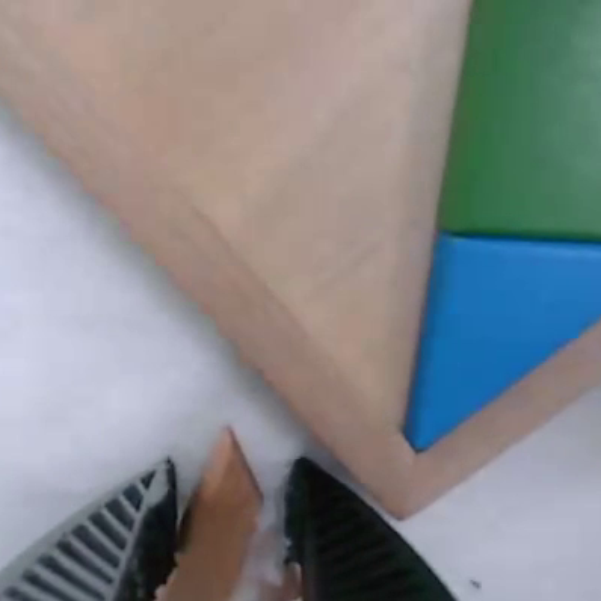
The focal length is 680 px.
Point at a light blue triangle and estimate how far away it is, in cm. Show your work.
Pixel: (518, 310)
Endpoints: (465, 236), (552, 353)
Size in the image = √((552 - 465)² + (353 - 236)²) = 146 px
True size ≈ 2.2 cm
Depth = focal length · true size / size in the image = 680 · 2.2 / 146 = 10.2 cm
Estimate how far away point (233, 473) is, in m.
0.114
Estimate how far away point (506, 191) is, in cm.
9.2
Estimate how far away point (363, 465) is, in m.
0.112
